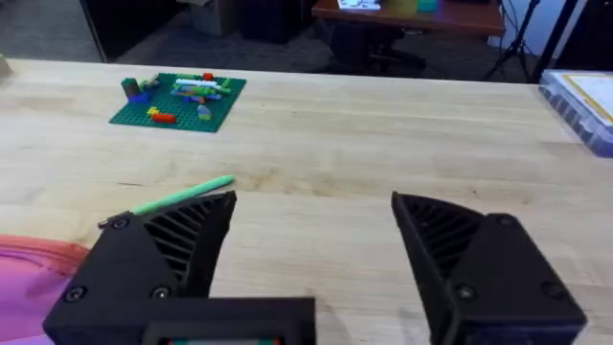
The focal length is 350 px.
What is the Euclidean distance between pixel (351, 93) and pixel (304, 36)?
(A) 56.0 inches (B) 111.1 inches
B
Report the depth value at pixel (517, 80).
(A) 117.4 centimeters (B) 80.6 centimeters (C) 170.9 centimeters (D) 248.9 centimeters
D
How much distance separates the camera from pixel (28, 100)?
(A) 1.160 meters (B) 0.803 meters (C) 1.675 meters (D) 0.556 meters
D
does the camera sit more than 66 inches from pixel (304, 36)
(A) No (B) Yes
B
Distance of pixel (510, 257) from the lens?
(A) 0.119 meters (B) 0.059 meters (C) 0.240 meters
A
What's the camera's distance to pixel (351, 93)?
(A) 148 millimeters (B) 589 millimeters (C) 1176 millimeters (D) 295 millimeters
B
